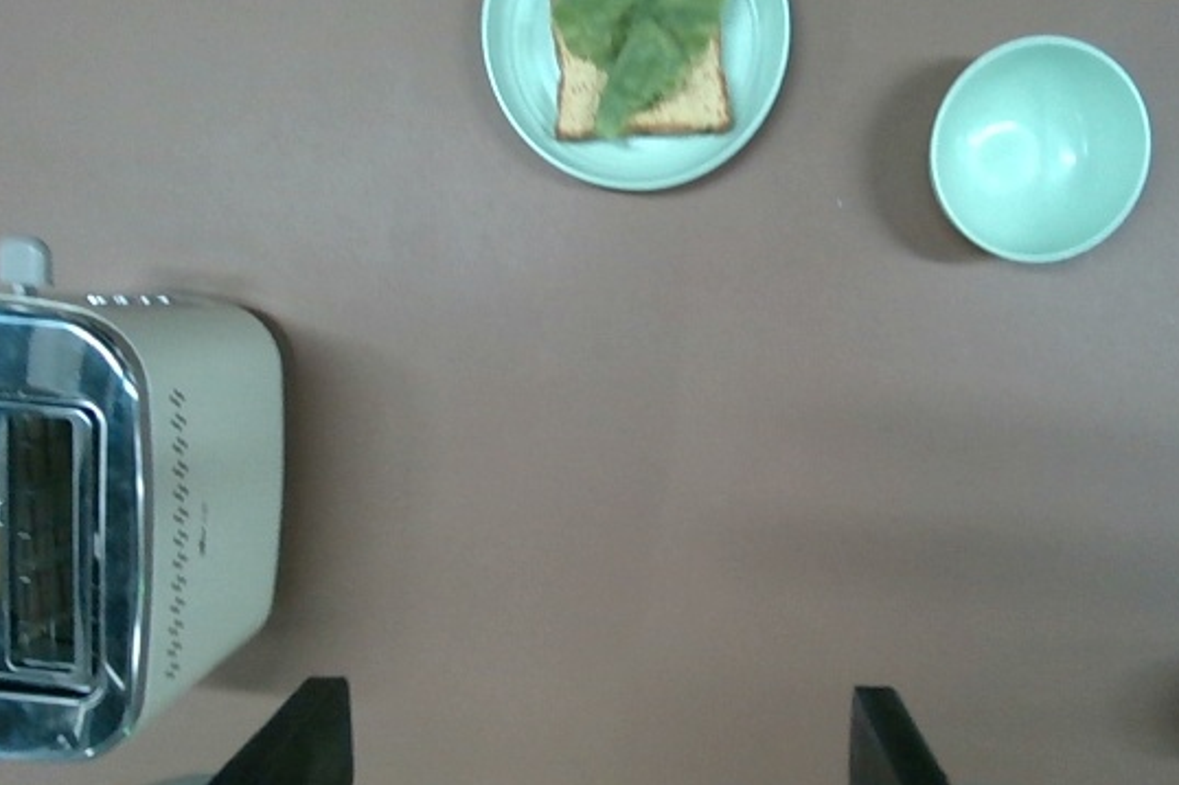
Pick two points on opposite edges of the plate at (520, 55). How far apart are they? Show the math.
Actual size: about 19.9 cm
Edges: (483, 32), (790, 32)
Apparent size = 790 - 483 = 307 px
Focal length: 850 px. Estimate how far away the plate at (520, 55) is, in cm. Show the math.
Depth = focal length * actual size / apparent size = 850 * 19.9 / 307 = 55.1 cm
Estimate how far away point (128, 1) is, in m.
0.57
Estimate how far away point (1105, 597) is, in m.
0.62
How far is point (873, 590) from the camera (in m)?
0.62
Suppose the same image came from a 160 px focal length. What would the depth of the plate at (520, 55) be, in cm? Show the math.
Depth = focal length * actual size / apparent size = 160 * 19.9 / 307 = 10.4 cm
